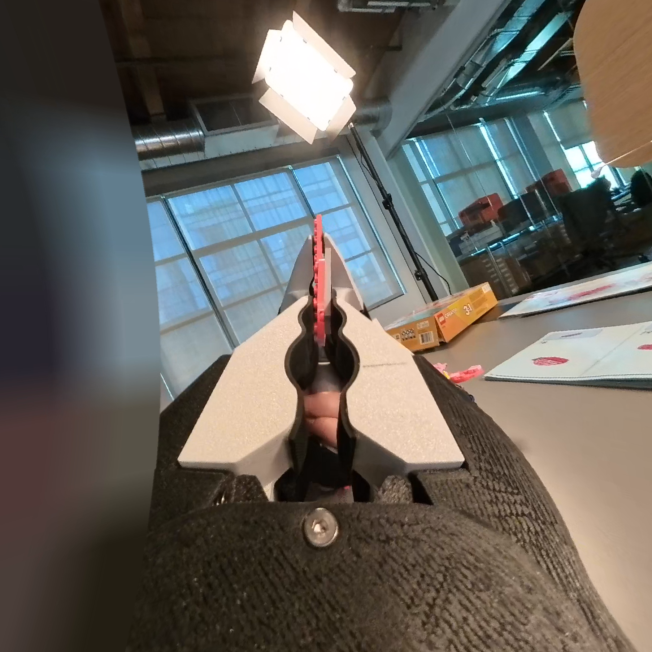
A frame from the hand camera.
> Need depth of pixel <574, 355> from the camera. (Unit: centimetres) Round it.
Estimated at 29cm.
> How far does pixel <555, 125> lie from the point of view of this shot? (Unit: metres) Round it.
Roughly 5.02m.
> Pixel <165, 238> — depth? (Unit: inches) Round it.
Looks like 119in.
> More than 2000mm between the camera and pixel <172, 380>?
yes
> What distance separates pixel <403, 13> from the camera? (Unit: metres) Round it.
About 2.75m from the camera.
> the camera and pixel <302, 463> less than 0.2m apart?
yes
